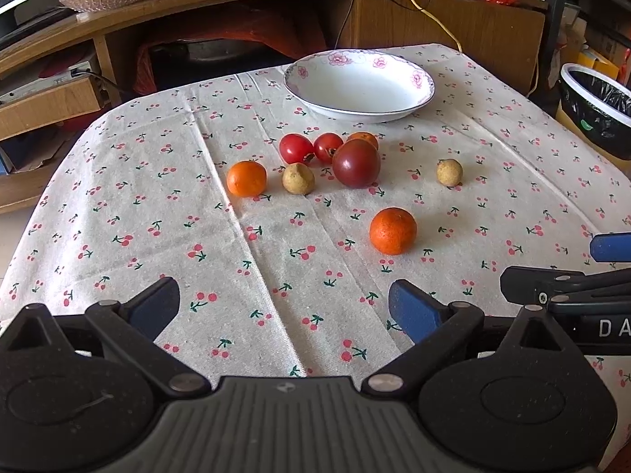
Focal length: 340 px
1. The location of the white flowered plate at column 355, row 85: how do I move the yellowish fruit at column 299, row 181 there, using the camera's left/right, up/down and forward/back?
8 cm right, then 14 cm up, then 14 cm forward
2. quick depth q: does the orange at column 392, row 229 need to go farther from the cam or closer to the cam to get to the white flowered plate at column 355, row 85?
Farther
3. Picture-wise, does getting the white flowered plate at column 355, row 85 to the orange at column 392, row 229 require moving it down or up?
Down
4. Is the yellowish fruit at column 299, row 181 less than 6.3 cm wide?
Yes
